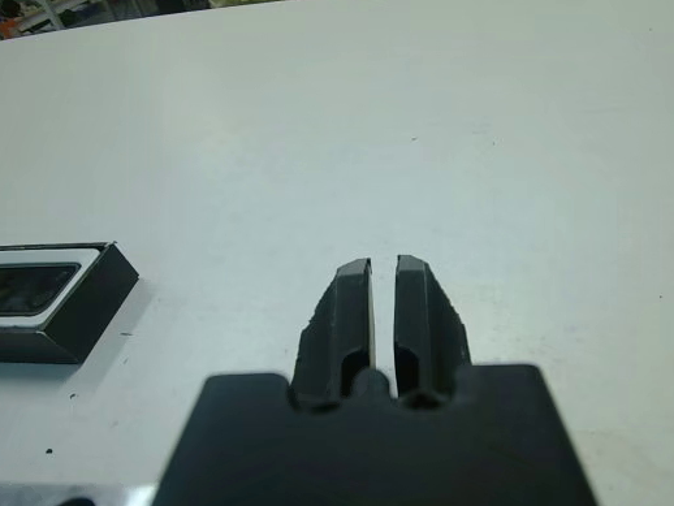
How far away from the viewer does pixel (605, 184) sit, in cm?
18
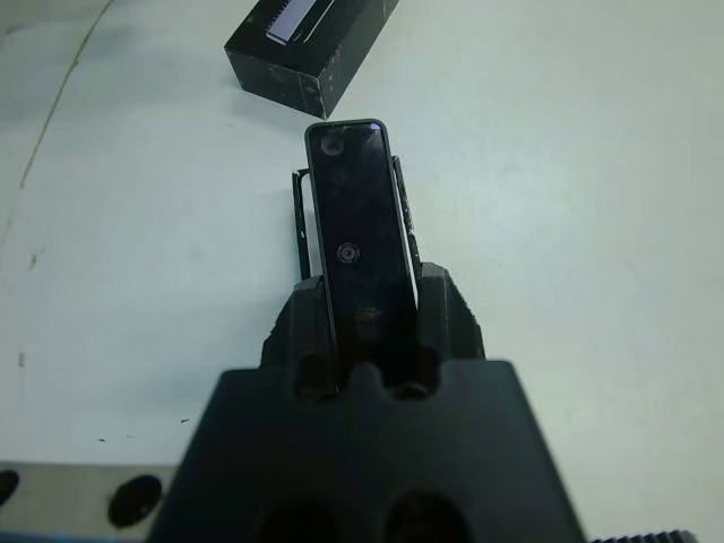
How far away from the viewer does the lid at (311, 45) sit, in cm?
16
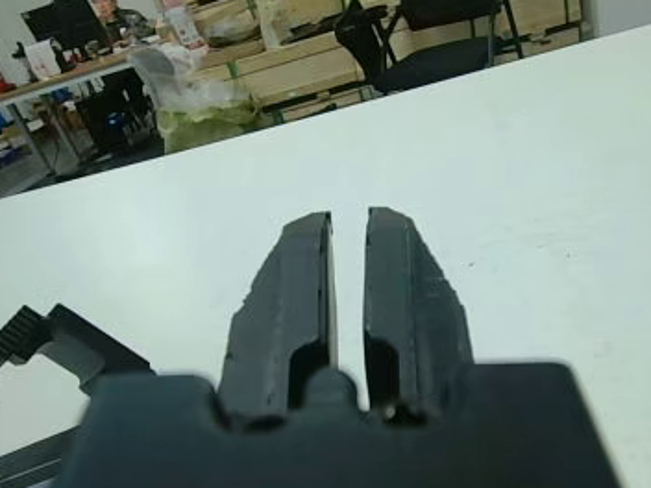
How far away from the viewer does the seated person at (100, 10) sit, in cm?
320
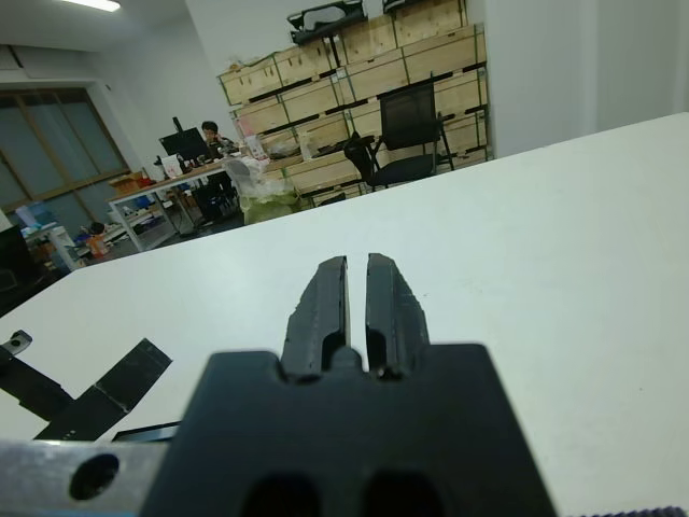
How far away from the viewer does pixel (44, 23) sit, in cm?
276
